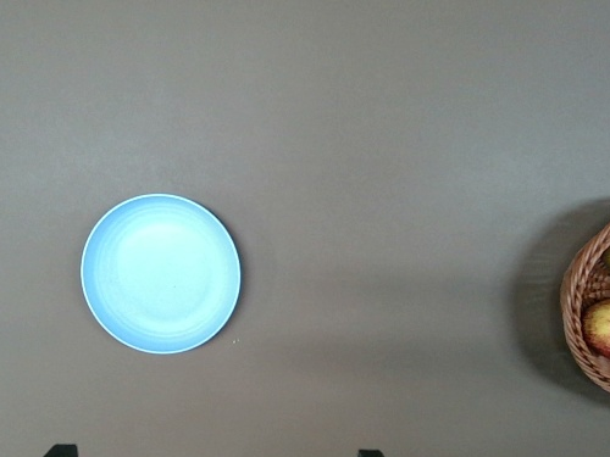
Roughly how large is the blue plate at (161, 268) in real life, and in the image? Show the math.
Actual span ~ 19.8 cm
Edges: (160, 194), (160, 352)
Apparent span = 352 - 194 = 158 px
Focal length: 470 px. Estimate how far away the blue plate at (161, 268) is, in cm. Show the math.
Depth = focal length * actual span / apparent span = 470 * 19.8 / 158 = 58.9 cm
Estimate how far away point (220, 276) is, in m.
0.592
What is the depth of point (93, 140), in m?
0.585
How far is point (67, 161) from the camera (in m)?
0.591
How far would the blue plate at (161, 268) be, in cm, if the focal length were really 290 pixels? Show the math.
Depth = focal length * actual span / apparent span = 290 * 19.8 / 158 = 36.3 cm
